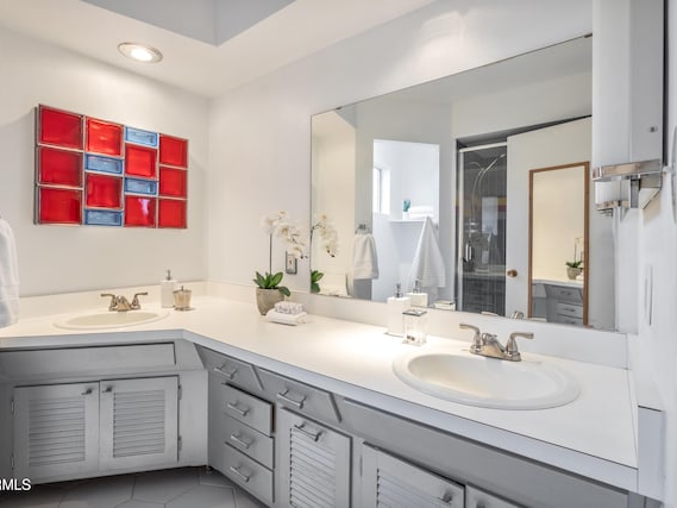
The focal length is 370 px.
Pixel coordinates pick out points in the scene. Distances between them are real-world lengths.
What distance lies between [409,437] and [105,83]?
243cm

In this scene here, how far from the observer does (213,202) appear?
2.64 meters

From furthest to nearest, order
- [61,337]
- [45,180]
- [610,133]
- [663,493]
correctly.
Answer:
[45,180] > [61,337] > [610,133] > [663,493]

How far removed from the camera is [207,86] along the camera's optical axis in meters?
2.46

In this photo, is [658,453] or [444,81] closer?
[658,453]

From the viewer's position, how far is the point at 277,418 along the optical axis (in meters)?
1.50

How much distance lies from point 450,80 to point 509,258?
2.56 ft

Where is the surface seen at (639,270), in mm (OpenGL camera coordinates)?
(875, -48, -1112)

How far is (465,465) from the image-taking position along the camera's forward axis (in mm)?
950

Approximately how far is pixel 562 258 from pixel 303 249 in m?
1.20

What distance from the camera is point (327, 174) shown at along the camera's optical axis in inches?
78.5

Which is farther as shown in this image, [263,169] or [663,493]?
[263,169]

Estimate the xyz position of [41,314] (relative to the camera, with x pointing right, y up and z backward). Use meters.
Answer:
(-1.54, -0.31, -1.86)

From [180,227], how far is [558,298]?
2.21 meters

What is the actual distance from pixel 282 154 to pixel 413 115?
0.86 m

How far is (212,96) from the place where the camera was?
104 inches

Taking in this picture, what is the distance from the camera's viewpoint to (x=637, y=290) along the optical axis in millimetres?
1186

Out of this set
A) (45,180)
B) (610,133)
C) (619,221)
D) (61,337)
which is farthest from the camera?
(45,180)

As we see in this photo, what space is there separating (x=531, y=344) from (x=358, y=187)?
1.02 metres

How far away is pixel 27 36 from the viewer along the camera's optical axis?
183 cm

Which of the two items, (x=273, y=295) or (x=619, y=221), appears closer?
(x=619, y=221)

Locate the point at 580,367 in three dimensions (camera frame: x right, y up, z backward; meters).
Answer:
(0.78, -0.37, -1.23)

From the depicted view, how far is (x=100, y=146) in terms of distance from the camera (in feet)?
6.80
